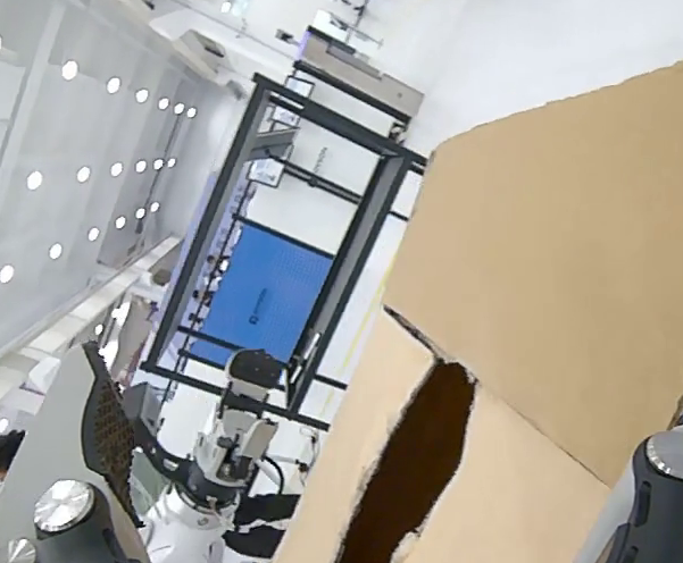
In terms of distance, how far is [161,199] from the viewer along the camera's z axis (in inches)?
247.88

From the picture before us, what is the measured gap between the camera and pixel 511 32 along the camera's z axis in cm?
314.1

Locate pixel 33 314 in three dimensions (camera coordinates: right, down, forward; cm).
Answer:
(-316.2, 36.4, 587.8)

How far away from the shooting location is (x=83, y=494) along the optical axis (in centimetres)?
8.4

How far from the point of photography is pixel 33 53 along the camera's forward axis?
4.945 m

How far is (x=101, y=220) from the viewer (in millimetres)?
6157

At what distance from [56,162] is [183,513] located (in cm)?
601.3

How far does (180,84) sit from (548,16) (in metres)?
4.550

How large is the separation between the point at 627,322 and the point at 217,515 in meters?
0.531

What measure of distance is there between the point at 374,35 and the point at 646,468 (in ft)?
19.281

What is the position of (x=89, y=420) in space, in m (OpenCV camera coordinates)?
(-0.045, 0.025, 0.101)

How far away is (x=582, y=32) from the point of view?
7.358 ft

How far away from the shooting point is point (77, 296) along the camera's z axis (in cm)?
609.5

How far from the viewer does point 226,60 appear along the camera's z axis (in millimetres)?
6098

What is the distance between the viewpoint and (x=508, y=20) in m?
3.257

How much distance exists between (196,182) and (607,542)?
6534 millimetres

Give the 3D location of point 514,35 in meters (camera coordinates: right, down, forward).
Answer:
(0.945, -1.418, 3.089)
